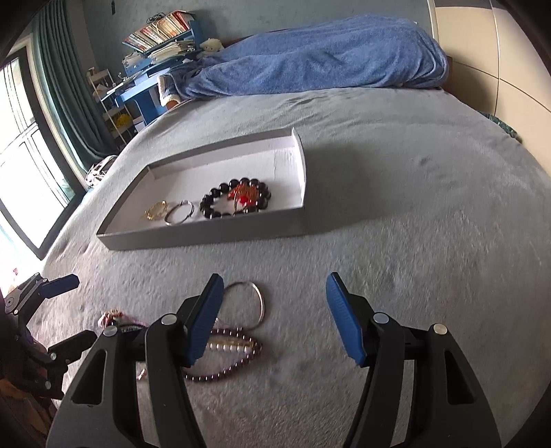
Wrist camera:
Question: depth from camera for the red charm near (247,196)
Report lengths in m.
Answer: ~0.239 m

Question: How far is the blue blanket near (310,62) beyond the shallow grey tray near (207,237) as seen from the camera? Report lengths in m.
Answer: ~0.464 m

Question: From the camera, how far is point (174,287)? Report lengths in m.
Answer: ~0.189 m

